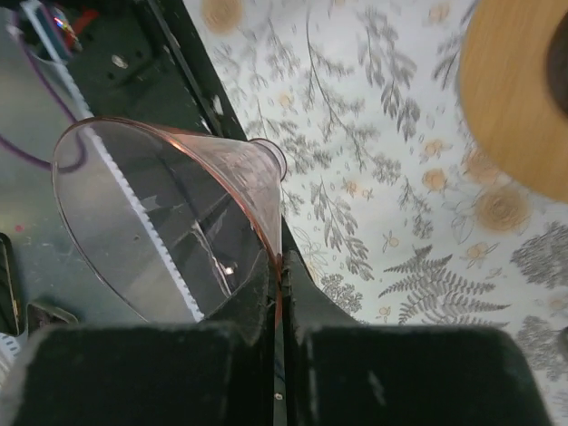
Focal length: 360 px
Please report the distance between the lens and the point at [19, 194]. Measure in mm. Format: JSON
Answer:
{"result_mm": 447}
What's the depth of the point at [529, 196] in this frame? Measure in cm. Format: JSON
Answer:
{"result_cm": 28.0}
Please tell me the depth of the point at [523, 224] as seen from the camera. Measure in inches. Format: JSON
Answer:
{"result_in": 11.3}
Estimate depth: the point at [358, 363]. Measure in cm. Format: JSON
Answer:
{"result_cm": 3.2}
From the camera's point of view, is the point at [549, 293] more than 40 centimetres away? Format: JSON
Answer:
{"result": false}
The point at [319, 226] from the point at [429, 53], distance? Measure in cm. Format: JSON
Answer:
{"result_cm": 17.0}
